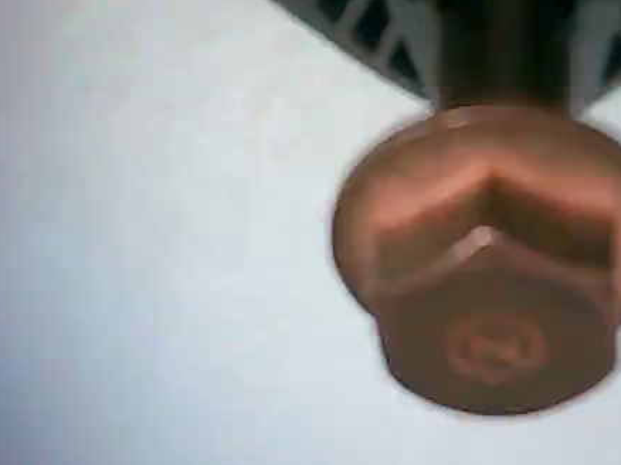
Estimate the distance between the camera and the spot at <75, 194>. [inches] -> ~11.6 inches
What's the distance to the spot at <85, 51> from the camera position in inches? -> ~11.5 inches
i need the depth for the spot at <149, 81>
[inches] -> ~11.4 inches
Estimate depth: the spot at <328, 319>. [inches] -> ~11.4 inches
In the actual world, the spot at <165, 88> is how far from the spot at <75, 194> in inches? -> ~2.4 inches
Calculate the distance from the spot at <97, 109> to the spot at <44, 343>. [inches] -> ~4.2 inches
